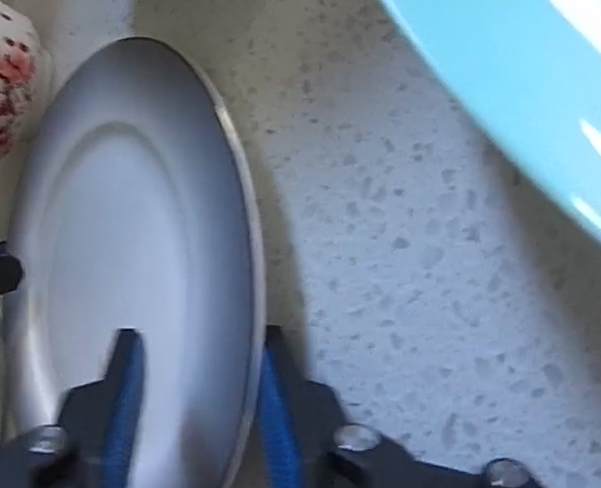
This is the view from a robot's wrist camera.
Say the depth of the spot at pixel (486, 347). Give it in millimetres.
Maybe 97 millimetres.
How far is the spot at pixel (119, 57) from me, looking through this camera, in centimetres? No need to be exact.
Somewhere near 19 centimetres.
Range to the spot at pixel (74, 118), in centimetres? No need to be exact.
21 centimetres or so.
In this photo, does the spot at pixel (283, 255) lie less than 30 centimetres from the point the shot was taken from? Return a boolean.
True
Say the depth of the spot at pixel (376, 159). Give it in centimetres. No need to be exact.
Maybe 12 centimetres.
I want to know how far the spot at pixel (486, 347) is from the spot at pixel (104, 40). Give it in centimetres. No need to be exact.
My estimate is 22 centimetres.
